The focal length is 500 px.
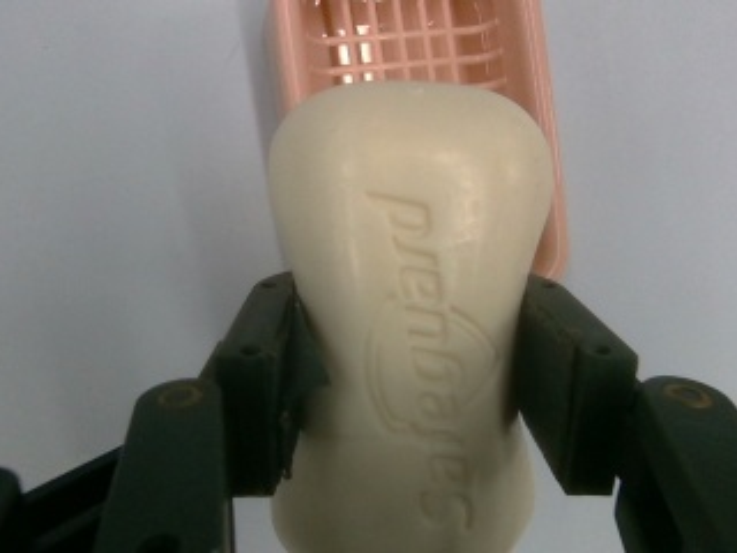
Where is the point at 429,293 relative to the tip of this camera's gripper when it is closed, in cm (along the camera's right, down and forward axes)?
(0.3, -0.4, -3.1)

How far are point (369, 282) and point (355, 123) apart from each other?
0.086ft

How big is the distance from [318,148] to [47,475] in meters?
0.164

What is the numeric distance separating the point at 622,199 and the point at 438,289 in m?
0.164

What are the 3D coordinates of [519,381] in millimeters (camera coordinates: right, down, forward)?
(27, 19, 91)

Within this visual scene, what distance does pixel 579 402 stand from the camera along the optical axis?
0.074m

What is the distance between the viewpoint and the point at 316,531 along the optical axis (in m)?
0.089

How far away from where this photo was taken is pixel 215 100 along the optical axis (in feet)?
0.561

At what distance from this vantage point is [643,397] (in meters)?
0.069

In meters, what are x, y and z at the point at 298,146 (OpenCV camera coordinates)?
(-0.012, -0.022, 0.084)

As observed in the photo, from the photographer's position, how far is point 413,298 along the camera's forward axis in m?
0.082

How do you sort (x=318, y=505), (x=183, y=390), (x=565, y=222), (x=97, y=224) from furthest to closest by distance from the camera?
1. (x=565, y=222)
2. (x=97, y=224)
3. (x=318, y=505)
4. (x=183, y=390)

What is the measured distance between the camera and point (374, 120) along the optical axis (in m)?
0.082

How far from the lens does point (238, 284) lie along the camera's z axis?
179mm

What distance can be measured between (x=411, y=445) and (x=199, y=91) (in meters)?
0.141

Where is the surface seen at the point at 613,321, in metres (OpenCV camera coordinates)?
(0.105, 0.019, 0.217)

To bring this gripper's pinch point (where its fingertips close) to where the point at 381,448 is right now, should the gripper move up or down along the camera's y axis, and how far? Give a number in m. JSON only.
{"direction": "down", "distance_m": 0.022}

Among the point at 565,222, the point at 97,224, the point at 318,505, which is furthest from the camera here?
the point at 565,222

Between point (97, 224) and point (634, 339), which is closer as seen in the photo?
point (97, 224)

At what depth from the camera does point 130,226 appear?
6.66 inches

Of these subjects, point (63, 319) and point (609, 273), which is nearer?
point (63, 319)

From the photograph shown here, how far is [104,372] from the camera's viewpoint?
0.564 ft

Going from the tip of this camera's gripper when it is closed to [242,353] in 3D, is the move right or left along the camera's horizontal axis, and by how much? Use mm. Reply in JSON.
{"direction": "left", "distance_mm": 25}

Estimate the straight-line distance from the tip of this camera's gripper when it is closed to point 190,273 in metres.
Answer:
0.094

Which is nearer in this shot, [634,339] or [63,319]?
[63,319]

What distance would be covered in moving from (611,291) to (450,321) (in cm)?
16.0
